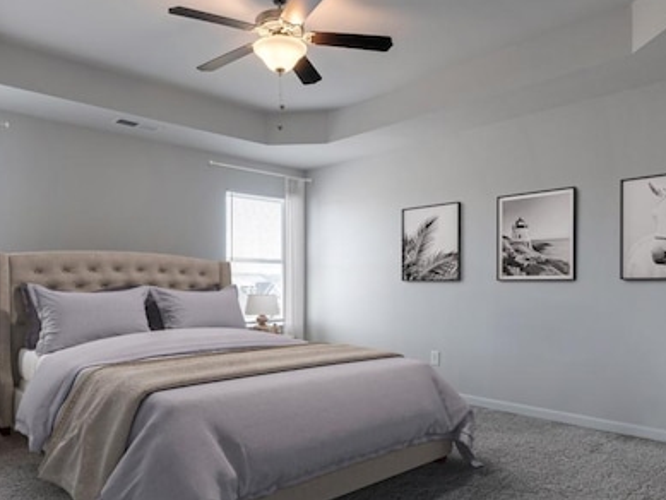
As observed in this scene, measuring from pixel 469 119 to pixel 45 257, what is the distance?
351 centimetres

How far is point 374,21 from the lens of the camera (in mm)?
3546

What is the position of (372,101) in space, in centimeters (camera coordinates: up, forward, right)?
(128, 494, 34)

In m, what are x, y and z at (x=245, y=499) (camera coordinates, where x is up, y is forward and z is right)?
(-0.98, 2.13, -0.34)

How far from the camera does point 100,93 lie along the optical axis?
427 centimetres

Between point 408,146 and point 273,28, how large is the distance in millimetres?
2677

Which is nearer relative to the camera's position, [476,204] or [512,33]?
[512,33]

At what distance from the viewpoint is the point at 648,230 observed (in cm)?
389

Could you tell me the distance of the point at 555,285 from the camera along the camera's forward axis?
439 centimetres

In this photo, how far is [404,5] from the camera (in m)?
3.35

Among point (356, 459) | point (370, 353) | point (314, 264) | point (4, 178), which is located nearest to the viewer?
point (356, 459)

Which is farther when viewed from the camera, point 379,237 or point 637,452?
point 379,237

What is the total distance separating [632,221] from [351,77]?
7.59ft

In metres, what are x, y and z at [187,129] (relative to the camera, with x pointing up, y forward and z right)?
(1.03, 4.84, -1.26)

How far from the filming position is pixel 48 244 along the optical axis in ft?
14.7

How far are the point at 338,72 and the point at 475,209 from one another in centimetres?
167

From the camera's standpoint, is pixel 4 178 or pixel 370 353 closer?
pixel 370 353

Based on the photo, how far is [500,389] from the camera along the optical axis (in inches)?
184

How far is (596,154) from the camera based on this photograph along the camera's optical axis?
418 centimetres

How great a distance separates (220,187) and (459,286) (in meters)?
2.56

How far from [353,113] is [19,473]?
3763mm

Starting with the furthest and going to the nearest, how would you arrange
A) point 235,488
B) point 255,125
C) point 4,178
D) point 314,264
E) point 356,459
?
point 314,264 > point 255,125 > point 4,178 > point 356,459 > point 235,488

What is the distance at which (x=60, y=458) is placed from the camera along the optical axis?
2.48m
